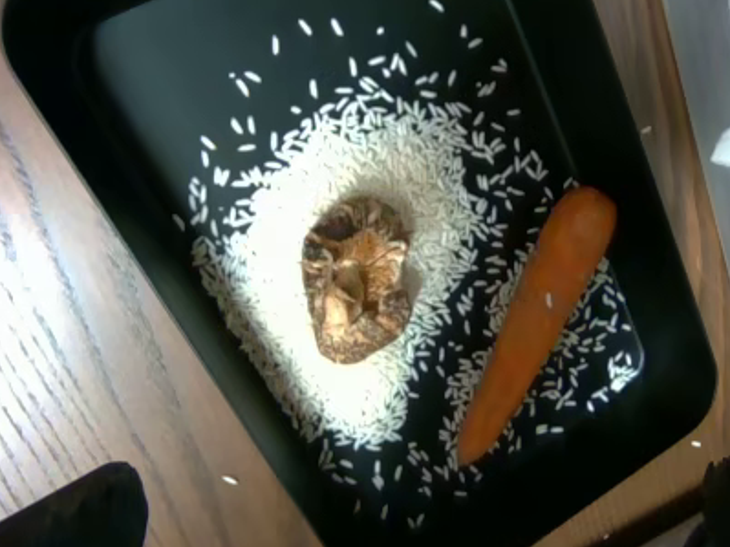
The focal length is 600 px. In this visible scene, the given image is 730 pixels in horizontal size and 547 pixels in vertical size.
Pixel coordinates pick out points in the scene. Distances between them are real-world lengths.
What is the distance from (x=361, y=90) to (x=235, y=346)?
114mm

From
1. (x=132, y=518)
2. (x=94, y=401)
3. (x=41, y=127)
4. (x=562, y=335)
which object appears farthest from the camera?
(x=562, y=335)

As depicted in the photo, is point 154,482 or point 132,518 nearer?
point 132,518

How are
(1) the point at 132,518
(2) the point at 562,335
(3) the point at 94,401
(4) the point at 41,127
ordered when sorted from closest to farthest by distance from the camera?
(1) the point at 132,518 → (4) the point at 41,127 → (3) the point at 94,401 → (2) the point at 562,335

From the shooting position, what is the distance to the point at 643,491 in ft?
1.019

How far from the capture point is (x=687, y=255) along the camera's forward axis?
0.292 metres

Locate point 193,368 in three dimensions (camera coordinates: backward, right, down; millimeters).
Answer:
(-247, -68, 38)

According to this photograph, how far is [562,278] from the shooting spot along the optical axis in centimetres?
24.5

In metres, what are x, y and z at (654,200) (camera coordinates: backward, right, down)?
(-0.236, 0.120, -0.031)

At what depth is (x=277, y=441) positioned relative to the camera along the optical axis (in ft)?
0.839

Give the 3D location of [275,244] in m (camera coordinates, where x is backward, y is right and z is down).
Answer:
(-0.242, -0.035, -0.012)

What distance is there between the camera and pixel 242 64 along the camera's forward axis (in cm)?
22.9

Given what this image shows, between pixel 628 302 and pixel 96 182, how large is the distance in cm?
23.8

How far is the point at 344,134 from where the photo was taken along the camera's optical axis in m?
0.241

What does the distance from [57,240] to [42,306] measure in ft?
0.084

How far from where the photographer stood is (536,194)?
0.868 feet

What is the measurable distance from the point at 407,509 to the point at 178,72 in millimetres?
211

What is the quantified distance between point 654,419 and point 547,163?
13.7 cm

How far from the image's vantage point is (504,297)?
269 millimetres

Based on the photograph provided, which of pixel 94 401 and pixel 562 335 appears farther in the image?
pixel 562 335

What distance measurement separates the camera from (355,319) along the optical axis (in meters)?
0.231

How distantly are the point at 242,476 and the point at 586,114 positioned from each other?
0.700ft

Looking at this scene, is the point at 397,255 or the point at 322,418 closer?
the point at 397,255
